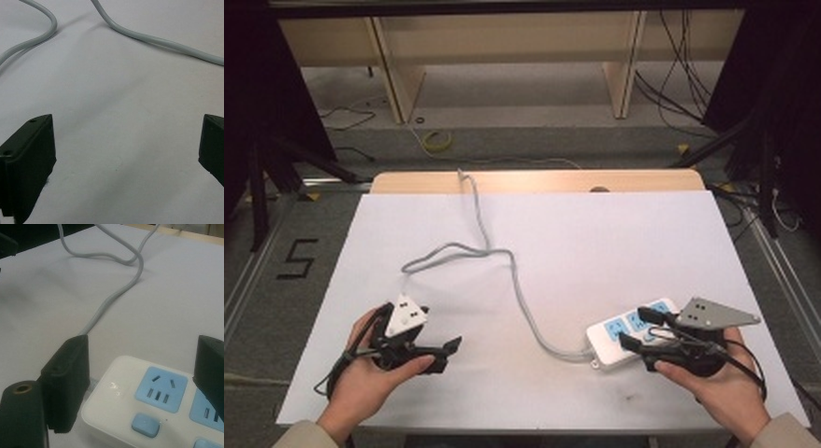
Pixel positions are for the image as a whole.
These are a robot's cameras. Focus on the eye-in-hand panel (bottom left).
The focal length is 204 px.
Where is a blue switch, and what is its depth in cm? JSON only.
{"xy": [145, 426], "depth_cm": 13.5}
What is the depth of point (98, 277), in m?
0.37
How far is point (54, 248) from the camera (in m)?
0.51
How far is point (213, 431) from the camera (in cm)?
12.9
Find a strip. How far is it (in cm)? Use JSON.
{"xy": [151, 410], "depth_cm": 14.5}
